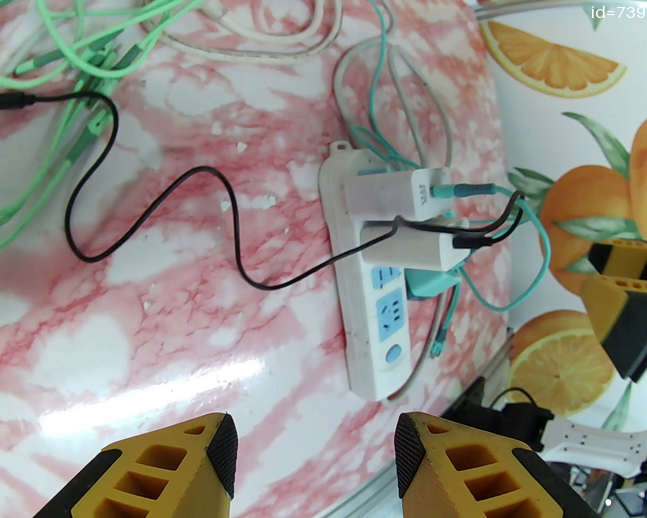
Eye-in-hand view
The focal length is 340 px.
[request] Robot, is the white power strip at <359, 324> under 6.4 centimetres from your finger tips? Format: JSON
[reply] {"answer": false}
